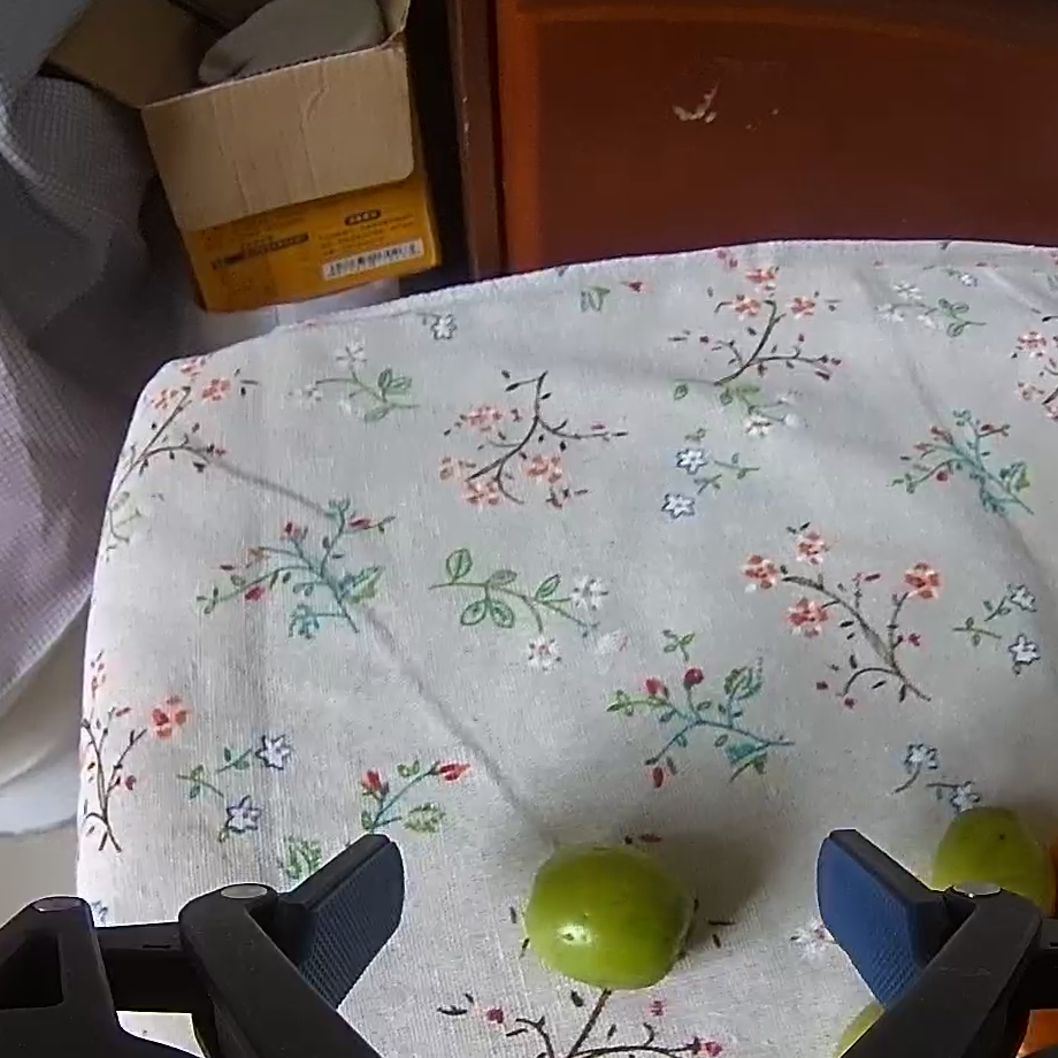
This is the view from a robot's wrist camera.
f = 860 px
**Question:** Length of the straight line joining the cardboard box near 296,182 and the green fruit near 608,919?
**Answer:** Around 13.9 in.

**Question:** Planning a pinch grasp: is the green fruit near 608,919 narrower than the 2.8 in finger gap?
**Answer:** Yes.

**Question:** between the green fruit near 608,919 and the cardboard box which is further from camera
**Answer:** The cardboard box.

